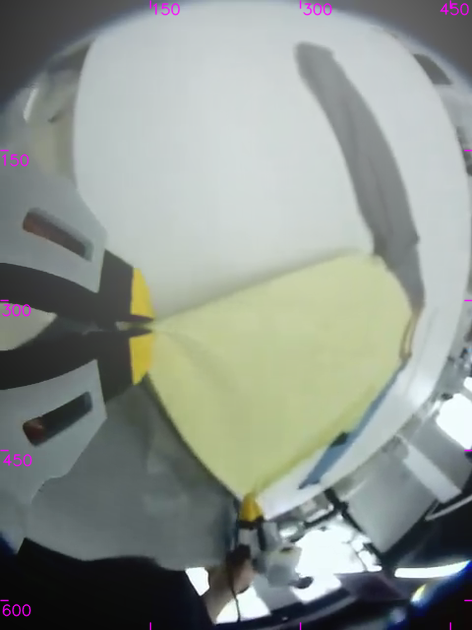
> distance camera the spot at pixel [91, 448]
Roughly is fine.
163 millimeters
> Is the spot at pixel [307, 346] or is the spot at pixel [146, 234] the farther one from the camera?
the spot at pixel [307, 346]
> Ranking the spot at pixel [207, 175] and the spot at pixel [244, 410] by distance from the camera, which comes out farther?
the spot at pixel [244, 410]
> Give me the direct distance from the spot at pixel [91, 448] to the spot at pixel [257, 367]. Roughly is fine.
215 millimeters
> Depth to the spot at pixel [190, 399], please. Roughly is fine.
162 millimeters
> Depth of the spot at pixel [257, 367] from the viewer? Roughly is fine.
172 millimeters
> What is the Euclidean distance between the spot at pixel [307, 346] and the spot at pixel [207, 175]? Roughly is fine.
162 millimeters
